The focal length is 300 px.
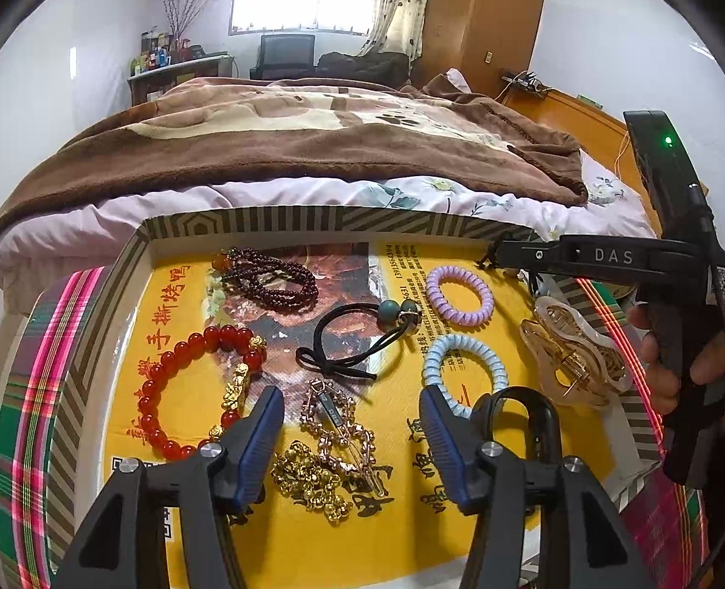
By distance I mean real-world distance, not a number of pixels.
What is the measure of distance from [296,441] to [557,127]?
6.227ft

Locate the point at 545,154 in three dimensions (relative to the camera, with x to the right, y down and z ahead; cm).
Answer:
(65.9, -51.5, 83.3)

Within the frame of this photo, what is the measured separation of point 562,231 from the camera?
1.681ft

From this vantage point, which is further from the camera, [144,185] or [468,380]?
[144,185]

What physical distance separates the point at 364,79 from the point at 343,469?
87.93 inches

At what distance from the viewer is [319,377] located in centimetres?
14.2

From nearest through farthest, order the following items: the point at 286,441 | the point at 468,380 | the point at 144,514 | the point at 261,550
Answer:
the point at 144,514, the point at 261,550, the point at 286,441, the point at 468,380

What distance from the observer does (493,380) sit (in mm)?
153

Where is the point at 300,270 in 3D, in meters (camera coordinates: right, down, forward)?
(-0.040, -0.016, 0.188)

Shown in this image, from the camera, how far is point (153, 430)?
0.330 feet

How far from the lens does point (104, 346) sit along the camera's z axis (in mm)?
116

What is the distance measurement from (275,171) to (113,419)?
0.384 metres

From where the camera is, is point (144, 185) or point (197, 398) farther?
point (144, 185)

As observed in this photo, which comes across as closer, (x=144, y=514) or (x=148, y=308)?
(x=144, y=514)

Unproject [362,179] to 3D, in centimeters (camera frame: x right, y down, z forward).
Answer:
(0.1, -18.2, 44.5)

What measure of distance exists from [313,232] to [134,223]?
29.3 centimetres

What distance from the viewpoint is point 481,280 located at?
0.671ft

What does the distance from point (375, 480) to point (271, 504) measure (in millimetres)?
47

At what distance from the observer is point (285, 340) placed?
0.154m

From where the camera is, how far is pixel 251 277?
0.586 ft

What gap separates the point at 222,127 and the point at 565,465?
73.4cm

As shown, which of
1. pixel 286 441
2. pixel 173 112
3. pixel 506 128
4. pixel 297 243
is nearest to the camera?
pixel 286 441

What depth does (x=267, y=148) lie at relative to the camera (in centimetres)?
46.0
